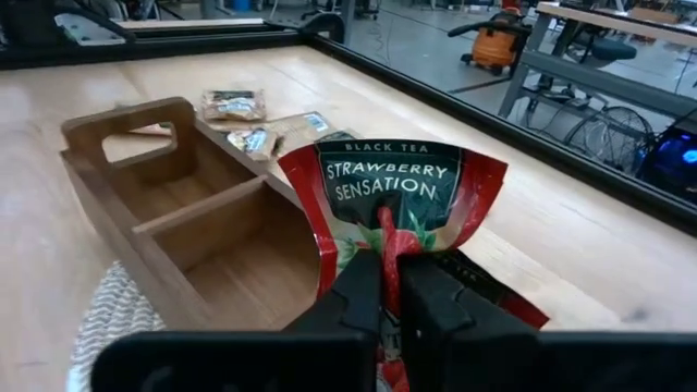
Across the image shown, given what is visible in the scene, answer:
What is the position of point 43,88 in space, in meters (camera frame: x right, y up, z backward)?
(-0.313, 0.111, -0.354)

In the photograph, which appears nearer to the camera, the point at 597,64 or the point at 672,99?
the point at 672,99

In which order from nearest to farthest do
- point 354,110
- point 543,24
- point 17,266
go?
point 17,266 < point 354,110 < point 543,24

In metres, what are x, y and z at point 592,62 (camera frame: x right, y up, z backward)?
(1.906, 1.063, -2.740)

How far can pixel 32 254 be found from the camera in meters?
0.200

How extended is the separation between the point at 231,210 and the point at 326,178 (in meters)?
0.104

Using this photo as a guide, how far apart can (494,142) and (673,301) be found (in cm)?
22.2

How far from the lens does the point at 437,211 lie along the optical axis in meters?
0.093

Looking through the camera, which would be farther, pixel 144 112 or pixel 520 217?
pixel 520 217

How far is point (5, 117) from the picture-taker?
0.999 ft

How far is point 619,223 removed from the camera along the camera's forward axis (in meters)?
0.312

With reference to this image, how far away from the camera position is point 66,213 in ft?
0.745

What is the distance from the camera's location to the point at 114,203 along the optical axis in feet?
0.544

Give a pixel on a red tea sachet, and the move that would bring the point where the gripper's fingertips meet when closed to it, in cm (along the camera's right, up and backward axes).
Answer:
(398, 201), offset (0.2, 1.7, 1.4)

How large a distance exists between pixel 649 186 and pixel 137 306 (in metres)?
0.431

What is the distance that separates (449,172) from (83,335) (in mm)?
185

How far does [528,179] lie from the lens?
0.352m

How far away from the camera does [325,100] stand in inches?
17.04
